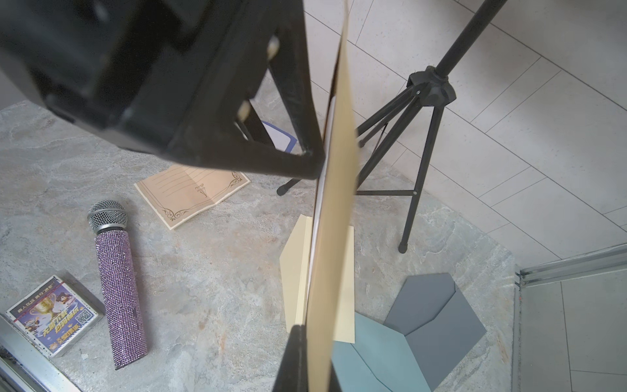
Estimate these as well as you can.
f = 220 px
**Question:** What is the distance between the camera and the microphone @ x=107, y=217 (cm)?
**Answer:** 35.0cm

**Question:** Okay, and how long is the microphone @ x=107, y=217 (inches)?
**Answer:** 9.1in

